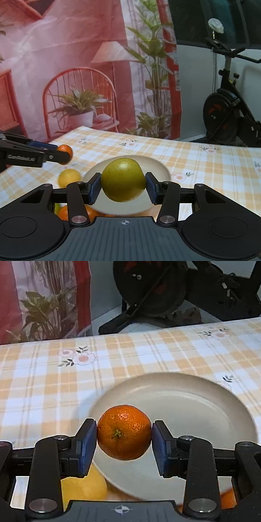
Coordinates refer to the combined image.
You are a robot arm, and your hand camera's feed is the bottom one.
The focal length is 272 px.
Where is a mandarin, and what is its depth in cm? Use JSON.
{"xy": [124, 431], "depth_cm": 14.8}
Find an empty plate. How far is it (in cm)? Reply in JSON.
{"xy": [219, 402], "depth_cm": 33.7}
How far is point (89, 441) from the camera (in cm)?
12.2
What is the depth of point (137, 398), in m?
0.355
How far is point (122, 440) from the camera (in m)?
0.147
